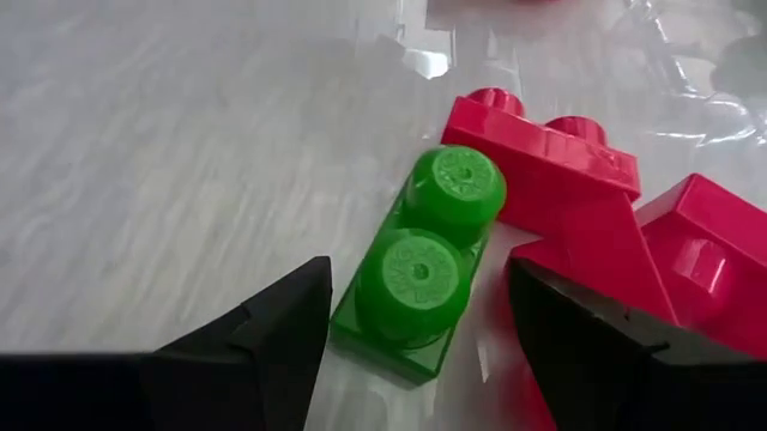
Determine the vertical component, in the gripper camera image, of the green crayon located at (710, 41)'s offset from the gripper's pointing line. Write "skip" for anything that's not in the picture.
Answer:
skip
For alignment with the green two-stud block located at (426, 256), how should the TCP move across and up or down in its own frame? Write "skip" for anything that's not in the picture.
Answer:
Right by 0.1 centimetres, then up by 0.9 centimetres.
